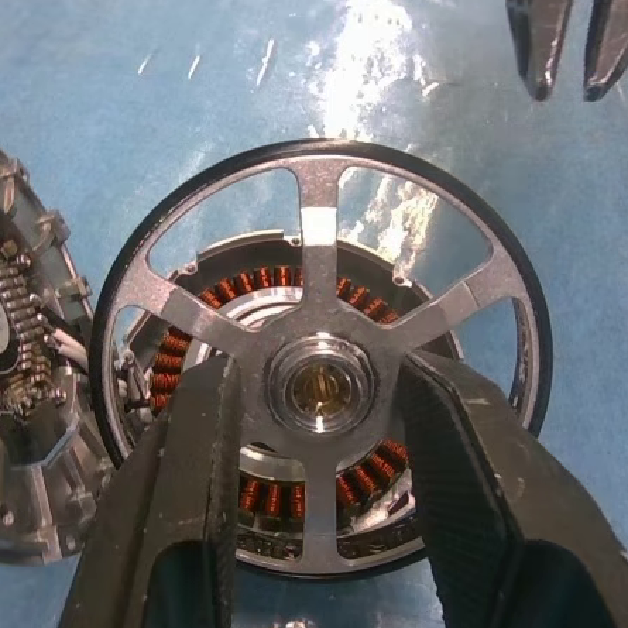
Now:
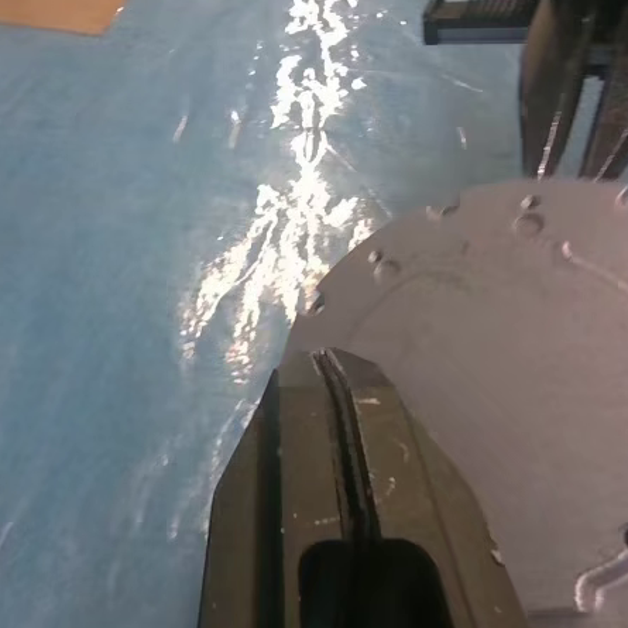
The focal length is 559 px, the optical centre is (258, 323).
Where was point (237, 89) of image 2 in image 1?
[211, 28]
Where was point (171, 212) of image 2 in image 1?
[129, 141]
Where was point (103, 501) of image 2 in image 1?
hidden
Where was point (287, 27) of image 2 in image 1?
out of view
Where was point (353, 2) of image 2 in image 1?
out of view
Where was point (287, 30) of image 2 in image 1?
out of view
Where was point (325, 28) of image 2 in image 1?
out of view
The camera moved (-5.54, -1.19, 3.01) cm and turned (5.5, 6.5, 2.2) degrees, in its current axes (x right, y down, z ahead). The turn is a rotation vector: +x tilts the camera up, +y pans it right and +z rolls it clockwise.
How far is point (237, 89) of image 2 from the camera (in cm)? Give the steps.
In image 1: (211, 28)
Lens distortion: small
Without the rotation = (211, 28) rotated by (-5.5, -6.5, -2.2) degrees = (140, 92)
Shift in x = 140 - 237 = -97 px
Pixels from centre = 140 - 258 = -118 px
Depth = (focal length · move right - pixels from centre · move ahead) / shift = (559 · (-5.54) - (-118) · 3.01) / (-97) = (-3096.86 - (-355.18)) / (-97) = -2741.68 / (-97) = 28.3 cm
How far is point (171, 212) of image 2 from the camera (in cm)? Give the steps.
In image 1: (129, 141)
Lens distortion: small
Without the rotation = (129, 141) rotated by (-5.5, -6.5, -2.2) degrees = (58, 200)
Shift in x = 58 - 171 = -113 px
Pixels from centre = 58 - 258 = -200 px
Depth = (focal length · move right - pixels from centre · move ahead) / shift = (559 · (-5.54) - (-200) · 3.01) / (-113) = (-3096.86 - (-602)) / (-113) = -2494.86 / (-113) = 22.1 cm
